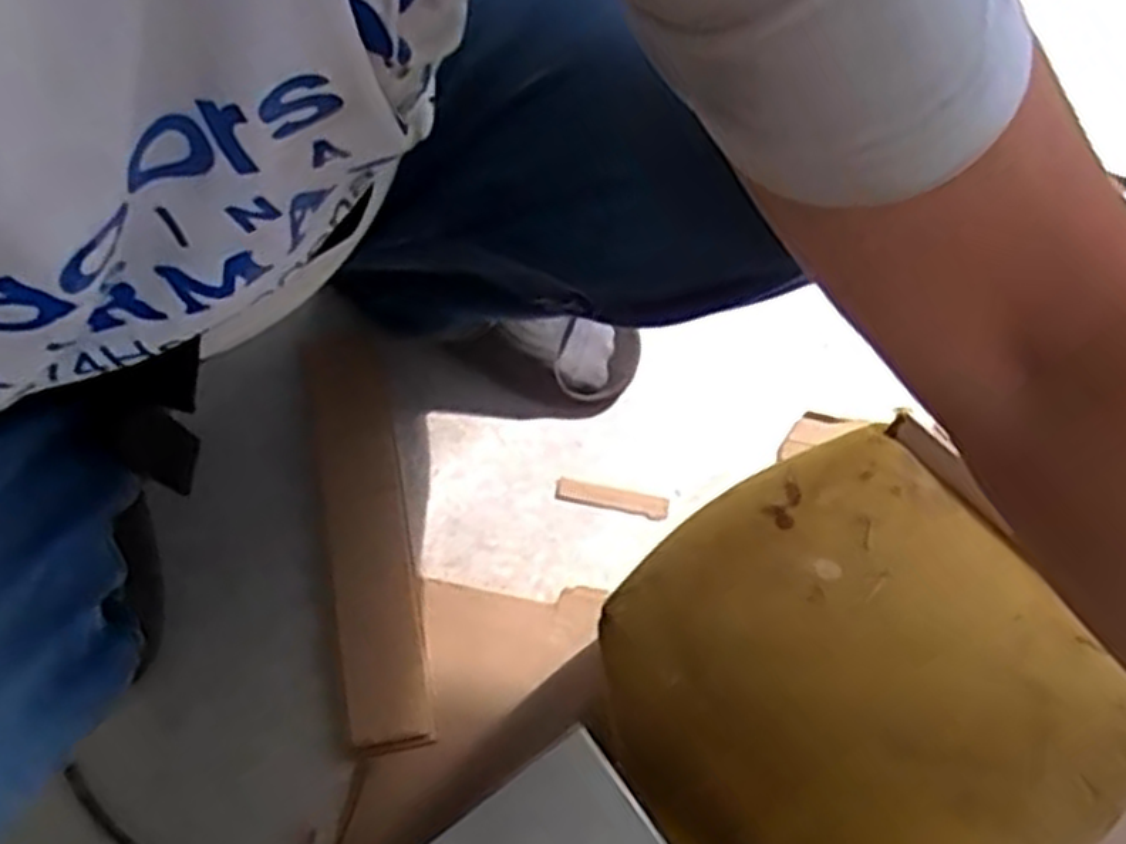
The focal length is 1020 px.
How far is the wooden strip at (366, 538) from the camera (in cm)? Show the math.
Endpoints: (342, 326), (395, 746)
Real span ≈ 31.9 cm
Apparent span = sqrt((395 - 342)^2 + (746 - 326)^2) = 423 px
Distance = focal length * real span / apparent span = 1020 * 31.9 / 423 = 76.9 cm
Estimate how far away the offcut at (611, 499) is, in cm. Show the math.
Endpoints: (556, 486), (668, 511)
Real span ≈ 8.8 cm
Apparent span = sqrt((668 - 556)^2 + (511 - 486)^2) = 115 px
Distance = focal length * real span / apparent span = 1020 * 8.8 / 115 = 78.1 cm
